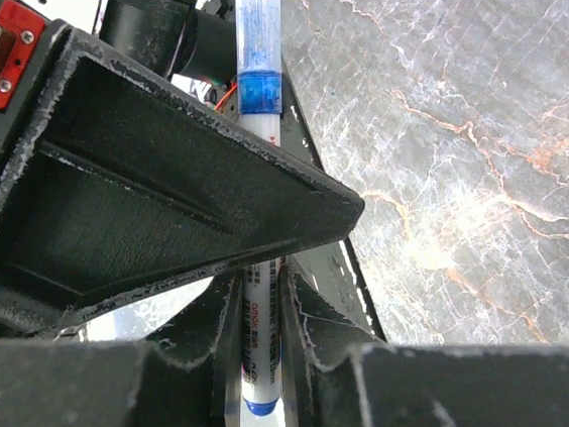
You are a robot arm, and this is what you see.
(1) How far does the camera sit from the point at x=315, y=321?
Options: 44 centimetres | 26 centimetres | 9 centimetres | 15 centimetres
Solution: 9 centimetres
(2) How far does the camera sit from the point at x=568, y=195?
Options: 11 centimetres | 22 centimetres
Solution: 22 centimetres
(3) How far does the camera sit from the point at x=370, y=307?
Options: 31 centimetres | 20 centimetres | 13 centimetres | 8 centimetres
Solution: 31 centimetres
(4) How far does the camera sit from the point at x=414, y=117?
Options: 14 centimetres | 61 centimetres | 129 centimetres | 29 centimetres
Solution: 29 centimetres
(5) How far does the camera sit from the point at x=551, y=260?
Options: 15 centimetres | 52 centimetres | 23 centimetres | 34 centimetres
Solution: 23 centimetres
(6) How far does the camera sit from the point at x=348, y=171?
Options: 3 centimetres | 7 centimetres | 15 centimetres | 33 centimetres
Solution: 33 centimetres
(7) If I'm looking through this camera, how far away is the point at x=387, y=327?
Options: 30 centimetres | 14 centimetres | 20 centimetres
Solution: 30 centimetres
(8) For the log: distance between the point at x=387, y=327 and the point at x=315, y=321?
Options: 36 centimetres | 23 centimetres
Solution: 23 centimetres
